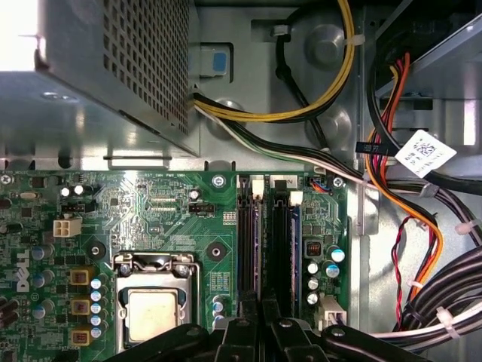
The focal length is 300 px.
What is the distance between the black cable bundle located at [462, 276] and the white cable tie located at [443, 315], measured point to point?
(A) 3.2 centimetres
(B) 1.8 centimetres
B
